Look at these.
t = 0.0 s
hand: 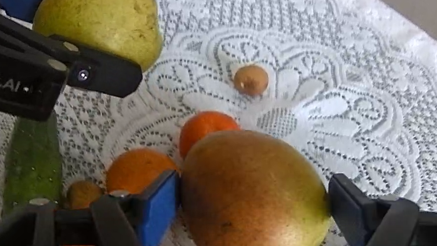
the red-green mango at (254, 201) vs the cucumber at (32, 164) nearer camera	The red-green mango.
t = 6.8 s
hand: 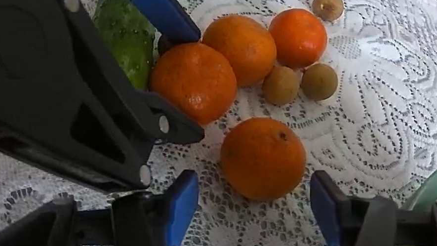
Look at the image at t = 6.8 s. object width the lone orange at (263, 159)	4.3 centimetres.
